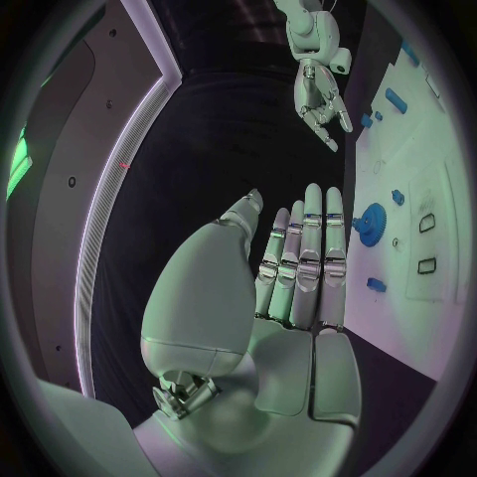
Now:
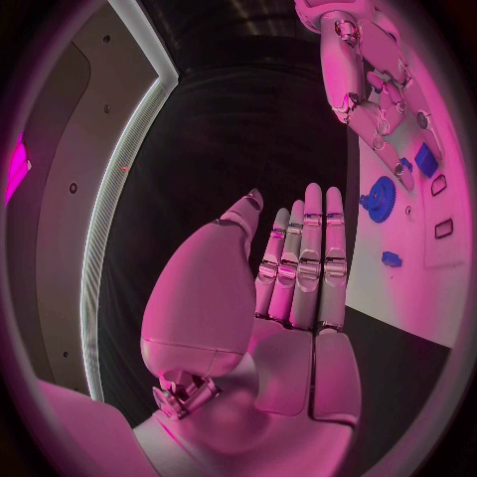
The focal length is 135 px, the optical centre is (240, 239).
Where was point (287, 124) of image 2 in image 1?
[287, 135]
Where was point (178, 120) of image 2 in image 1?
[180, 121]
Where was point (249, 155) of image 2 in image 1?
[249, 163]
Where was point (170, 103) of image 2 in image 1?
[172, 103]
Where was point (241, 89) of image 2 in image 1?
[244, 96]
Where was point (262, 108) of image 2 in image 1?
[264, 117]
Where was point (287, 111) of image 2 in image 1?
[288, 121]
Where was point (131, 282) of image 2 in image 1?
[127, 280]
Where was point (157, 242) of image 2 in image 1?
[154, 242]
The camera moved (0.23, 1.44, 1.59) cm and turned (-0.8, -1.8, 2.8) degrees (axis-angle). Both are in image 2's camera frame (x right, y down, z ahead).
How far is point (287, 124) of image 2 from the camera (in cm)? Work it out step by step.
Same point in image 1: (287, 135)
Lens distortion: too large to triangulate
Depth ≈ 60.9 cm
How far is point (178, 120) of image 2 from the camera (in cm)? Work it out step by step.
Same point in image 1: (180, 121)
Lens distortion: too large to triangulate
Depth ≈ 87.6 cm
